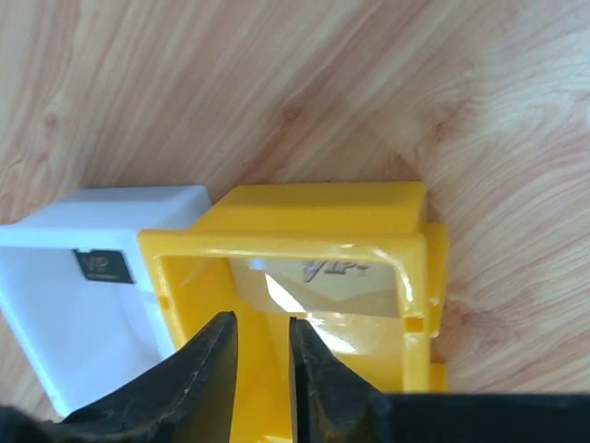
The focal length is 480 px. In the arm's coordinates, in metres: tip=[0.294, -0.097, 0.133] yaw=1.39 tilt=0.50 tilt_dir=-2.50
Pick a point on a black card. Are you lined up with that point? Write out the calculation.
Black card: at (102, 263)
Where the gripper would land: (305, 262)
Error right in the image ≈ -0.154 m
Error up in the image ≈ -0.061 m
Image right, in the arm's axes = (cos(yaw), sin(yaw)) = (cos(1.39), sin(1.39)) = (0.180, 0.984)
Image up, in the arm's axes = (-sin(yaw), cos(yaw)) = (-0.984, 0.180)
Move = error right × image right + error up × image up = -0.154 × (0.180, 0.984) + (-0.061) × (-0.984, 0.180) = (0.032, -0.163) m
Target = tip + move = (0.294, -0.097) + (0.032, -0.163) = (0.326, -0.260) m
Distance to move = √(0.032² + (-0.163)²) = 0.166 m
Lined up (within 0.02 m)? 0.166 ≥ 0.02, so no
